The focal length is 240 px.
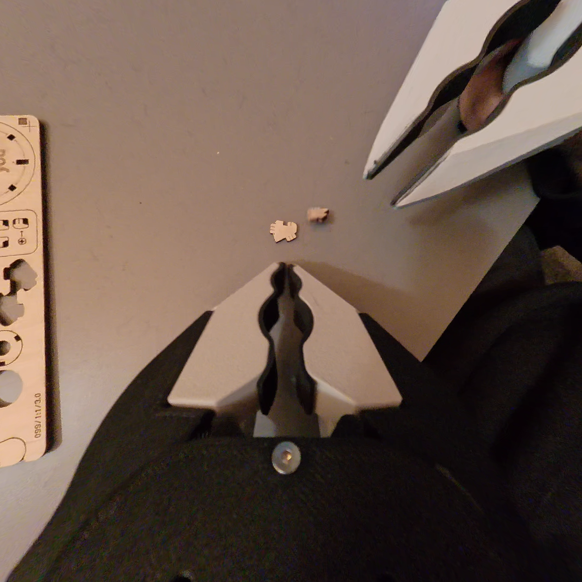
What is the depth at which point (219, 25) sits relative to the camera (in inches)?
6.80

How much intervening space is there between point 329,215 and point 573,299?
7.34 inches

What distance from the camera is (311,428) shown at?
142 millimetres

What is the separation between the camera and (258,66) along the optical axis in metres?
0.173

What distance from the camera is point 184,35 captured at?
167 mm

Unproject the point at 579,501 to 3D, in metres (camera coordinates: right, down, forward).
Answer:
(0.136, 0.099, 0.115)

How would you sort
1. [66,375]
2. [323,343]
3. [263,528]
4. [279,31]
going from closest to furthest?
[263,528] → [323,343] → [66,375] → [279,31]

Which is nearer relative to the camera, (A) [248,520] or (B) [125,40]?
(A) [248,520]

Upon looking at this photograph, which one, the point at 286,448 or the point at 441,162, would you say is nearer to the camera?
the point at 286,448

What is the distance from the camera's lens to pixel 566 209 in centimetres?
19.2

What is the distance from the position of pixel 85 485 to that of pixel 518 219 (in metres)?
0.271

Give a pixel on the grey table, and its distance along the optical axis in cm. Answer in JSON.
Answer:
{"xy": [188, 94], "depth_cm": 16.2}

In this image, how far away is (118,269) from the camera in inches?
5.49

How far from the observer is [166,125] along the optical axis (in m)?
0.156

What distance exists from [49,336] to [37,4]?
21.0cm

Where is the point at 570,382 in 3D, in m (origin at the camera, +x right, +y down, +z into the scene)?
(0.155, 0.051, 0.136)

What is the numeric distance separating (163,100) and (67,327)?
0.494 feet

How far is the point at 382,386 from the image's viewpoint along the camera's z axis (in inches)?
2.70
